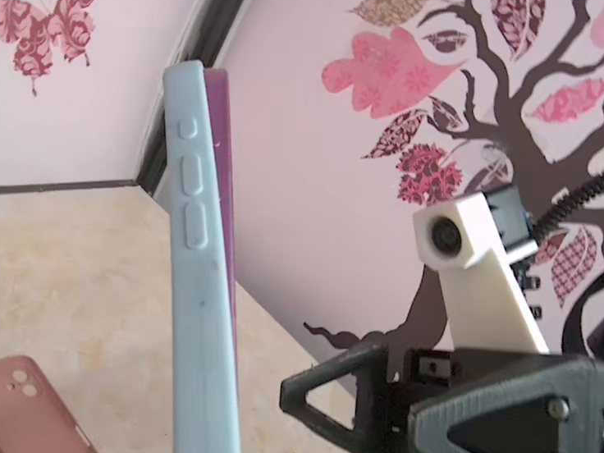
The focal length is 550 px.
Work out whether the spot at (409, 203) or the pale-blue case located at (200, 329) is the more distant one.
the spot at (409, 203)

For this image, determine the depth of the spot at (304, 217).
About 34.3 in.

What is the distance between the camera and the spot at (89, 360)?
The camera is 21.3 in from the spot at (89, 360).

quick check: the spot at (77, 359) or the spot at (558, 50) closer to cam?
The spot at (77, 359), it seems.

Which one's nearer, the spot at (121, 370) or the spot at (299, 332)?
I'd say the spot at (121, 370).

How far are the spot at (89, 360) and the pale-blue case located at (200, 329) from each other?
That's roughly 20.0 in.

